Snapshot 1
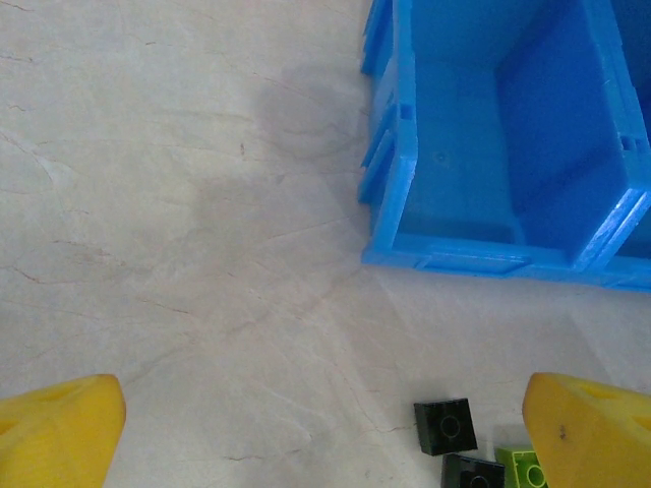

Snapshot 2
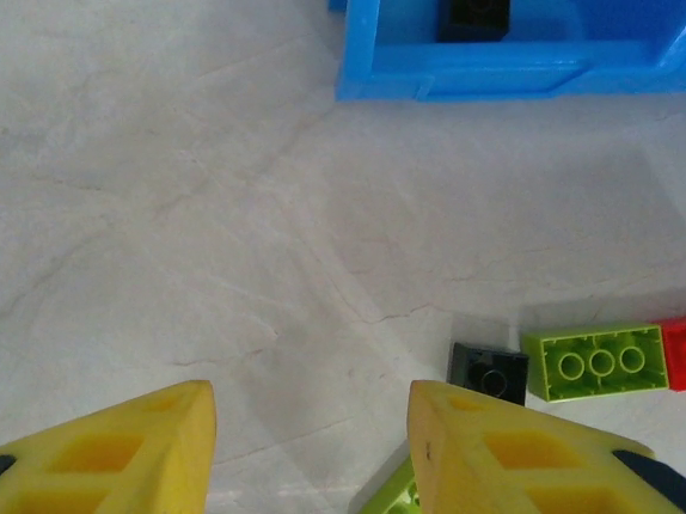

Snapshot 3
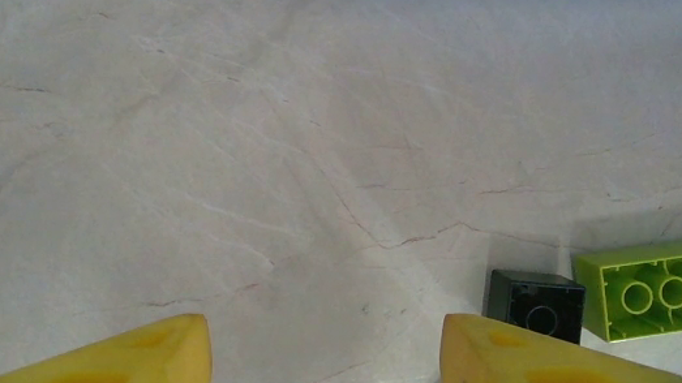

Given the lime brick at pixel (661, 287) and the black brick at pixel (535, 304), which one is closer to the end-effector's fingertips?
The black brick

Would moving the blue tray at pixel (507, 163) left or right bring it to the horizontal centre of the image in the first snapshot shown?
Left

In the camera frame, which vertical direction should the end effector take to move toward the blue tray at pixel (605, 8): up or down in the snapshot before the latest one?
Up

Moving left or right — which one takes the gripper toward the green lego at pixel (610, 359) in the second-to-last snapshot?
Right

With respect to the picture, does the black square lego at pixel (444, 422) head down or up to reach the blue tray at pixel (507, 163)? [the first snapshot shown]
Up

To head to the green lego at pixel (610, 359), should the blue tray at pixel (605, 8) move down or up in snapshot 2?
Down

